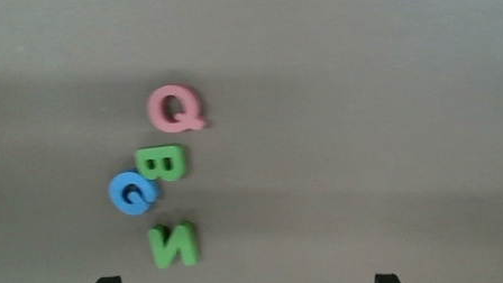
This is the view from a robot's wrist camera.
Query: Does the red-pink letter at 189,119 measure less than 1.6 cm from side to side?
Result: no
Query: What's the distance to the red-pink letter at 189,119 from the camera position? Give it in centimetres.
Result: Approximately 28.3 cm.
Query: What's the length of the vector from the red-pink letter at 189,119 to the green letter at 181,242? Give it in centimetres.
Result: It comes to 8.7 cm.
Query: Give the depth of the green letter at 181,242 relative to the camera. Give it in centimetres.
Result: It's roughly 30.2 cm from the lens.
